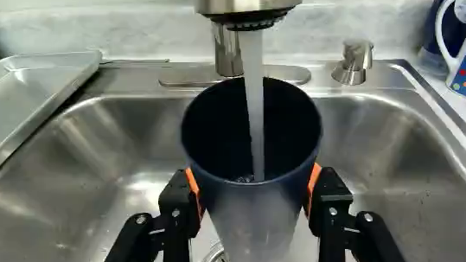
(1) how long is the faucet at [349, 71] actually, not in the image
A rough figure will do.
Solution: I'd put the faucet at [349, 71] at 0.07 metres.
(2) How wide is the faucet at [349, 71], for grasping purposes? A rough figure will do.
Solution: The faucet at [349, 71]: about 0.04 metres.
